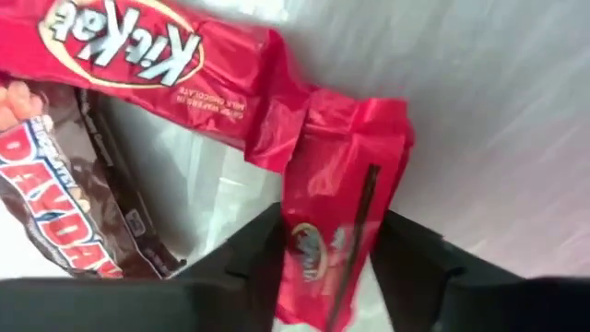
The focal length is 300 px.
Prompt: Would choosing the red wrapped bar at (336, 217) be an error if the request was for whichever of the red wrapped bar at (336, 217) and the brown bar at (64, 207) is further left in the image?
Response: Yes

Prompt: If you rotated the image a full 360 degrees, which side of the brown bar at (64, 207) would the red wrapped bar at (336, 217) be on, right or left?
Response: Right

